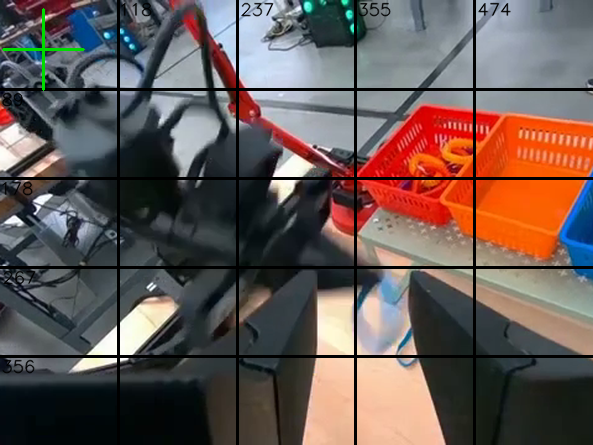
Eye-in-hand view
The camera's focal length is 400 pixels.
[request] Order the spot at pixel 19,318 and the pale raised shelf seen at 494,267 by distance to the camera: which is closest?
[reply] the pale raised shelf seen at 494,267
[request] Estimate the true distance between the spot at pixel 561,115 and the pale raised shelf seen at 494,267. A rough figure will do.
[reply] ~2.0 m
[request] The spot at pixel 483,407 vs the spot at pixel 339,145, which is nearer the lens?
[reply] the spot at pixel 483,407
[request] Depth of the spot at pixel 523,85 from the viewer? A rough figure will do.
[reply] ~2.2 m
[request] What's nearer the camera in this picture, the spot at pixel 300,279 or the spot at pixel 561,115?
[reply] the spot at pixel 300,279
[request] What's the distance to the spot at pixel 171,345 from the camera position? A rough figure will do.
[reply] ~0.7 m
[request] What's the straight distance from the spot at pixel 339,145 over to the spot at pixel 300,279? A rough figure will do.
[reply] ~2.5 m
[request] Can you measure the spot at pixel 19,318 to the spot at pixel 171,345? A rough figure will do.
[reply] ~2.2 m
